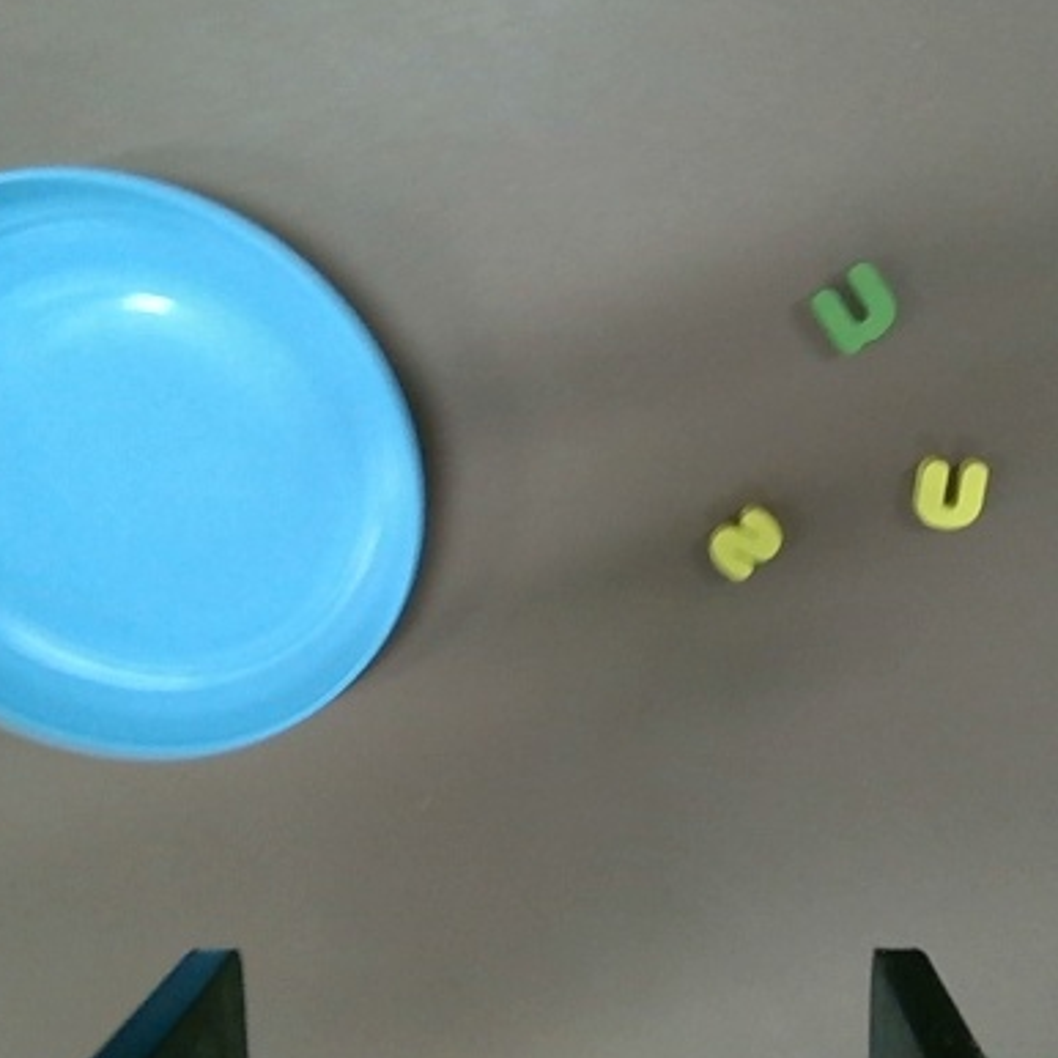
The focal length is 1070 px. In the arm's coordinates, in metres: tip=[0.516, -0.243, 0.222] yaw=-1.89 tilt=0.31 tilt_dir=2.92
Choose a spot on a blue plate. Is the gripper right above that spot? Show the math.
Blue plate: at (105, 475)
Going straight down, the gripper lands at: (575, 495)
Offset right in the picture ≈ -0.159 m
Offset up in the picture ≈ 0.015 m
Picture right, in the arm's axes = (cos(yaw), sin(yaw)) = (cos(-1.89), sin(-1.89)) = (-0.314, -0.949)
Picture up, in the arm's axes = (-sin(yaw), cos(yaw)) = (0.949, -0.314)
Move = offset right × picture right + offset up × picture up = -0.159 × (-0.314, -0.949) + 0.015 × (0.949, -0.314) = (0.064, 0.146) m
Target = tip + move = (0.516, -0.243) + (0.064, 0.146) = (0.580, -0.097) m
Length of the move = √(0.064² + 0.146²) = 0.159 m
Lined up (within 0.02 m)? 0.159 ≥ 0.02, so no
